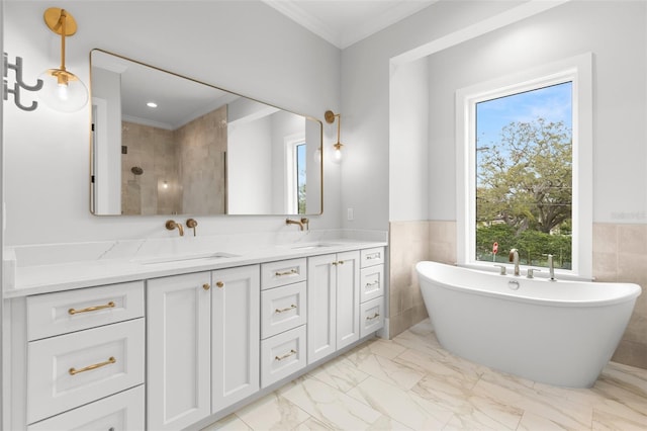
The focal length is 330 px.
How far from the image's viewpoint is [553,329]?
2055 millimetres

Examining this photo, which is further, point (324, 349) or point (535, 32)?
point (535, 32)

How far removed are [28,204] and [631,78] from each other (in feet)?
12.5

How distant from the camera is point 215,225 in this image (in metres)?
2.32

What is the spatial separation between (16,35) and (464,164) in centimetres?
329

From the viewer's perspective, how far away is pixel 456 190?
128 inches

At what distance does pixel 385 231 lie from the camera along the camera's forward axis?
113 inches

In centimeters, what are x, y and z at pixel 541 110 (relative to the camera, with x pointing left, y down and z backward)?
(-189, -91, -288)

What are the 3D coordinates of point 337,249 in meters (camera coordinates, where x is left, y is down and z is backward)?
(-0.10, 0.25, -2.41)

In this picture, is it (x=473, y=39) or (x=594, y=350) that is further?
(x=473, y=39)

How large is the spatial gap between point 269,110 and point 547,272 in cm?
266

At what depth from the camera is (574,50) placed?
2594 mm

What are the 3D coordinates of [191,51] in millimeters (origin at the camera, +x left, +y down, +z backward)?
(873, -1087, -2197)

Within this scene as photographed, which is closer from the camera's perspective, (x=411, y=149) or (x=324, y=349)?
(x=324, y=349)

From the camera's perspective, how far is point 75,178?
175cm

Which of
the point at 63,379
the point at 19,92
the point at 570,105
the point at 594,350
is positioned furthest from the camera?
the point at 570,105

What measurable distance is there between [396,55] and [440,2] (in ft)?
1.55

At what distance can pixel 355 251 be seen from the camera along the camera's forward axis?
2.58 meters

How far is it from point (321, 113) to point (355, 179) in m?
0.68

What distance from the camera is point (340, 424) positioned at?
1793mm

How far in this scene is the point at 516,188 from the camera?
3.05m

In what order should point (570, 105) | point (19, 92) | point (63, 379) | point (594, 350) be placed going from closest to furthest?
1. point (63, 379)
2. point (19, 92)
3. point (594, 350)
4. point (570, 105)

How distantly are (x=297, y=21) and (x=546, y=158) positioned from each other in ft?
7.98
